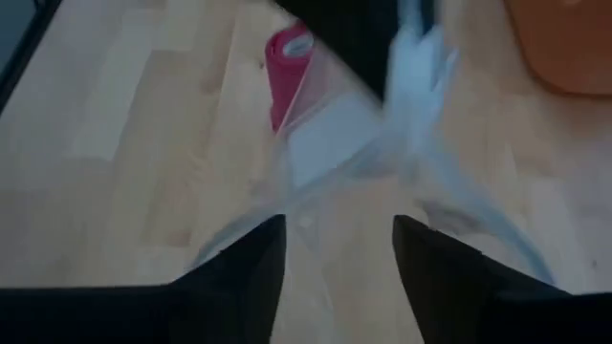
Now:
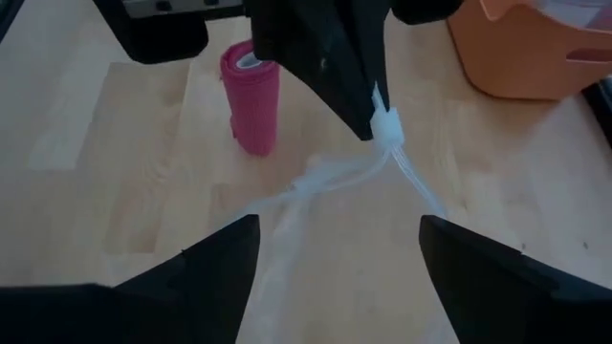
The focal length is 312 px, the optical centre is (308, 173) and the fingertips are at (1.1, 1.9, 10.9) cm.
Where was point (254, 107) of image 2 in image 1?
[297, 96]
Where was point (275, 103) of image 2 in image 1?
[320, 93]
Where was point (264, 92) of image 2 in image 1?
[309, 80]
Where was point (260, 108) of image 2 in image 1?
[304, 98]
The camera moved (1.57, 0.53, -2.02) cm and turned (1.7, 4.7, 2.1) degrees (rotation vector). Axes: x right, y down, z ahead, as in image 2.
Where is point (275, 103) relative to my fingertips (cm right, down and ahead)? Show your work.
Match in image 1: (320, 93)
Lens distortion: small
Corrected for the turn = (320, 93) rotated by (-1.7, -4.7, -2.1) degrees = (292, 103)
Parallax in x = 292 − 275 = 17 px
Pixels from centre = 292 − 308 = -16 px
Depth = (focal length × move right − pixels from centre × move ahead) ÷ parallax = (312 × 1.57 − (-16) × (-2.02)) ÷ 17 = (489.84 − 32.32) ÷ 17 = 457.52 ÷ 17 = 26.9 cm
Right of the camera = (x − centre x) × depth ÷ focal length = (275 − 308) × 26.9 ÷ 312 = -2.8 cm
Down from the camera = (y − centre y) × depth ÷ focal length = (103 − 173) × 26.9 ÷ 312 = -6.0 cm
Offset = (right, down, depth) − fingertips = (-2.8, -6.0, 26.9) − (1.1, 1.9, 10.9) = (-3.9, -7.9, 16.0) cm
If I closed now, would that point be between the fingertips? no
